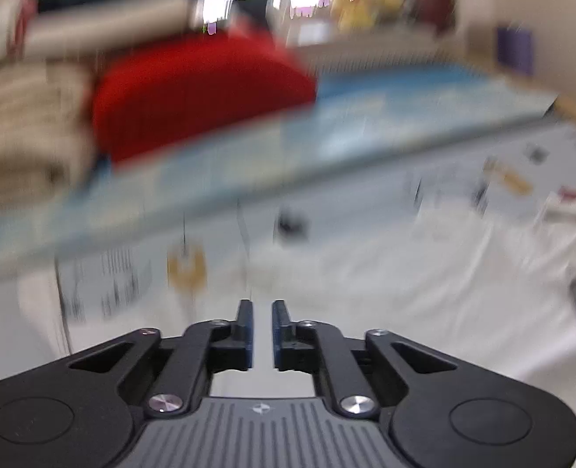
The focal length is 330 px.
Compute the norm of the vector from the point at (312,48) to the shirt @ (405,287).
Roughly 116.7 cm
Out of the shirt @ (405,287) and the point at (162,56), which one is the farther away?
The point at (162,56)
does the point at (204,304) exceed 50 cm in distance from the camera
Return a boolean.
False
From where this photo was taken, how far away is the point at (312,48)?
Roughly 119.0 cm
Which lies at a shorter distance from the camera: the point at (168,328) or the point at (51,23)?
The point at (168,328)
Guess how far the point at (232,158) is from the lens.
Roughly 61.3 cm
